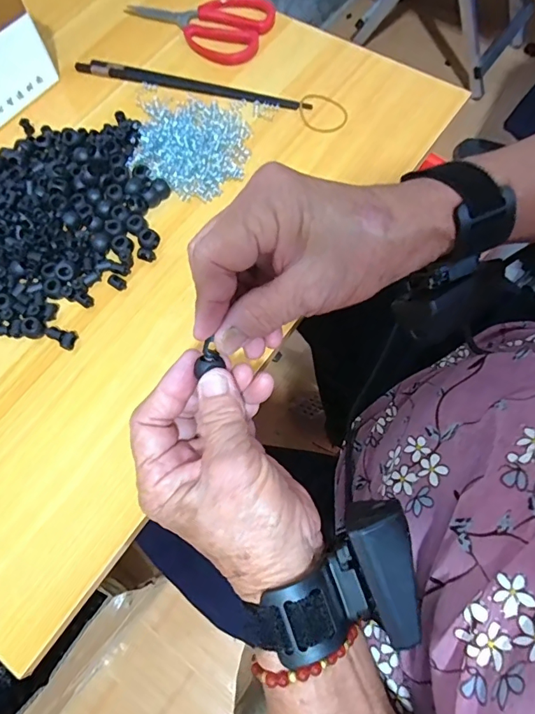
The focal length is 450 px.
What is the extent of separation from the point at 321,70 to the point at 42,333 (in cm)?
37.6

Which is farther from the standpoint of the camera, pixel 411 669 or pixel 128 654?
pixel 128 654

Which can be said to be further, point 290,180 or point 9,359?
point 9,359

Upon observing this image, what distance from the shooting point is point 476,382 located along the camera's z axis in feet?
1.001

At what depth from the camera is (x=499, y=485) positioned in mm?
231

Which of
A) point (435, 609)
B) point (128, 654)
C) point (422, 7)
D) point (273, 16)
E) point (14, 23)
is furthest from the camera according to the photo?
point (422, 7)

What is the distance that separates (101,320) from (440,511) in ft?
0.931

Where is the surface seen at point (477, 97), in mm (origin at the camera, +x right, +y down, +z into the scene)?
(530, -653, 1148)

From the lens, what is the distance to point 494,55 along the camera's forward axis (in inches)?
47.91

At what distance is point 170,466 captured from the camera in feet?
0.778

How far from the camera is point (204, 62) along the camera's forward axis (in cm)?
47.3

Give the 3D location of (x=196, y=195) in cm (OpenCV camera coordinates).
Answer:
(-6.4, -14.5, 40.4)

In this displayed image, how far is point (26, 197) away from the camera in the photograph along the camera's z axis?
0.386 metres

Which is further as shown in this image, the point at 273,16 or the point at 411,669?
the point at 273,16

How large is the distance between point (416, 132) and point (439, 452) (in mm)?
318

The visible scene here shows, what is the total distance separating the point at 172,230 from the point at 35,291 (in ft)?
0.406

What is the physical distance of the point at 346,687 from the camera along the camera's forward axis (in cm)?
20.9

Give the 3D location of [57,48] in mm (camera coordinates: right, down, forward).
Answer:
(-235, -344, 503)

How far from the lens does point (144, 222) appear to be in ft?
1.290

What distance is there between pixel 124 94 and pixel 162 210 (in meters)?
0.156

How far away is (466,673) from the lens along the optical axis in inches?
7.92

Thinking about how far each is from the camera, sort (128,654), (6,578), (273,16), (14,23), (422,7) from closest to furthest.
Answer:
(6,578) < (14,23) < (273,16) < (128,654) < (422,7)

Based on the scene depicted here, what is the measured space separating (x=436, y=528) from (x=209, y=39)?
1.698 ft
